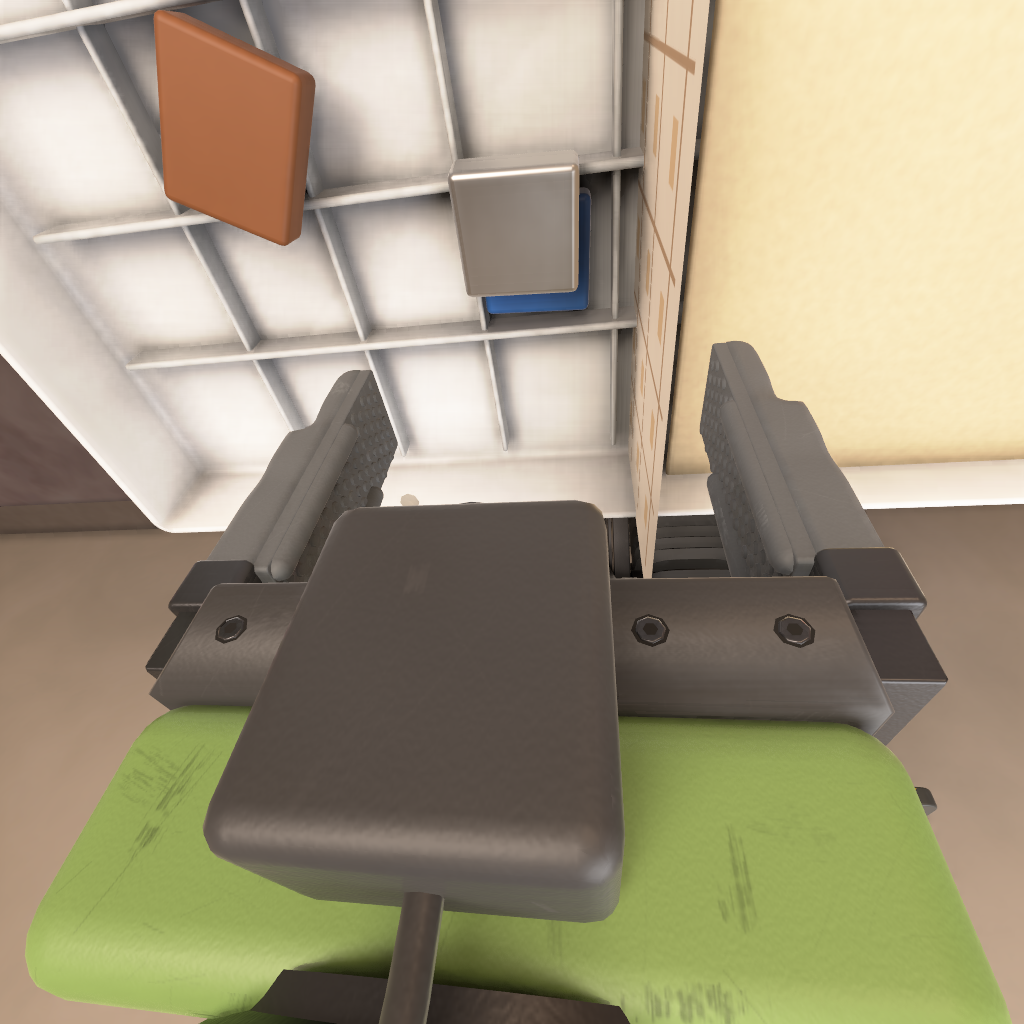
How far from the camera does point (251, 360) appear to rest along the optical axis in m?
0.30

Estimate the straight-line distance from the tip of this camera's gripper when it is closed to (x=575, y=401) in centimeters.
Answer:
15.5

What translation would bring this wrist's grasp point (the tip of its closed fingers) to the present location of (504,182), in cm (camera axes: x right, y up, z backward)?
(-1.1, 9.0, -4.0)

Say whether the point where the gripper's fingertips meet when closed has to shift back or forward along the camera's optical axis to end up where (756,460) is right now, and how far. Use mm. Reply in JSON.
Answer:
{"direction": "back", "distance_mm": 51}

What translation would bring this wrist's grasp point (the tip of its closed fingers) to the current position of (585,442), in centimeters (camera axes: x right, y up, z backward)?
(3.8, 1.0, -17.0)

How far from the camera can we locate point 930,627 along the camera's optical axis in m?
1.05

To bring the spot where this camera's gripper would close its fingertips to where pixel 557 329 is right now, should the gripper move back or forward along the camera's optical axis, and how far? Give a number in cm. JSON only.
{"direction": "forward", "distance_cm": 10.0}

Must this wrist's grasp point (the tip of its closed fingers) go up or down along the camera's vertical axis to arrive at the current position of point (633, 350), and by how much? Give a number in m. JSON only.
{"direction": "up", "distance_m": 0.050}

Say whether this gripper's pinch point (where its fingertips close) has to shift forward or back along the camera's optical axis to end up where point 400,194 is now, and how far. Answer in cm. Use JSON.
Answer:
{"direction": "forward", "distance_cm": 6.2}

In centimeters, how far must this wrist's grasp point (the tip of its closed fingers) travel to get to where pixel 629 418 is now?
16.7

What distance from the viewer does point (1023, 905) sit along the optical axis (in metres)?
0.74

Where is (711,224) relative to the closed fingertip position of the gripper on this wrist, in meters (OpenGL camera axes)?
(0.073, 0.083, -0.055)

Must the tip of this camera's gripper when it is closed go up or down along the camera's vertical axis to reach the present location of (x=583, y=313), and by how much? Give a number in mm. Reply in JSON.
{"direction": "up", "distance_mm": 66}

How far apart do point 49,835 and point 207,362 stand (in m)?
1.22

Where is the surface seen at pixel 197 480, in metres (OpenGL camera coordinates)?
(-0.219, 0.022, -0.359)

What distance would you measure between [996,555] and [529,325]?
1395mm

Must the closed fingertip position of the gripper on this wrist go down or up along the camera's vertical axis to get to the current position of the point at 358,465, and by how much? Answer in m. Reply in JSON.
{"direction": "down", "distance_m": 0.021}

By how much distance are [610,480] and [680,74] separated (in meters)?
0.20

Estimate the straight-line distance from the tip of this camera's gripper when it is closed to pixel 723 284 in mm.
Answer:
129

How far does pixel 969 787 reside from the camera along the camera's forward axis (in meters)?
0.85
